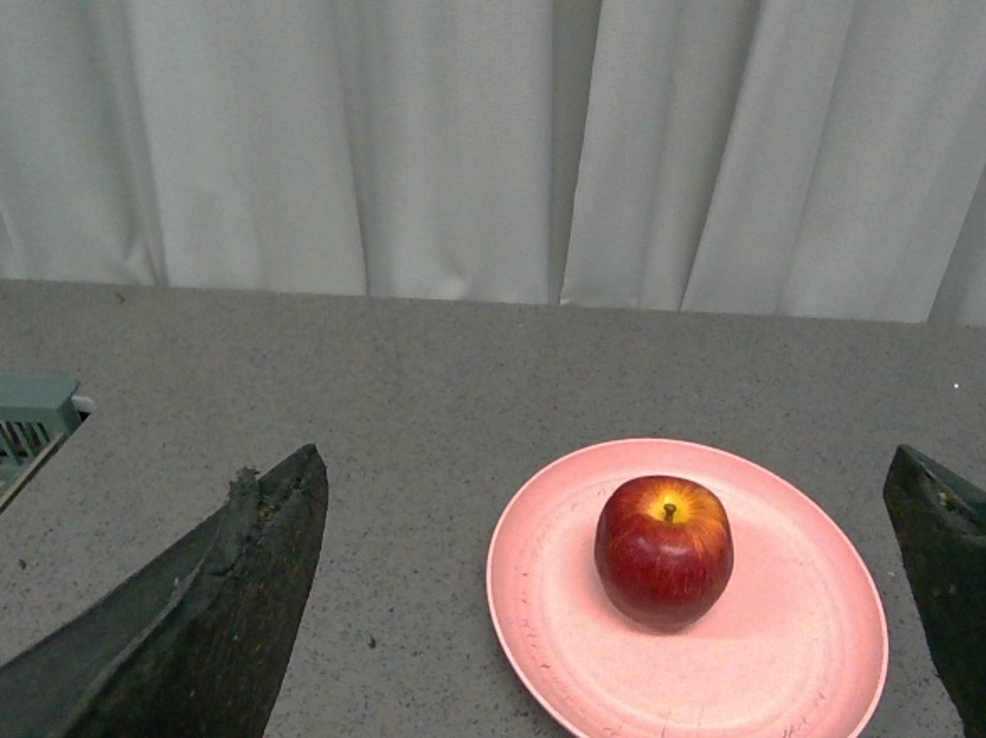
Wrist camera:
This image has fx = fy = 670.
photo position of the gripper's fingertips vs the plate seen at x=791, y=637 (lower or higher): higher
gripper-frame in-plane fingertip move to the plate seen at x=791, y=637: 14 centimeters to the right / 27 centimeters down
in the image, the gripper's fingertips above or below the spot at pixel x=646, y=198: below
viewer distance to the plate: 38 centimeters
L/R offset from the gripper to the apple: 5 centimeters to the right
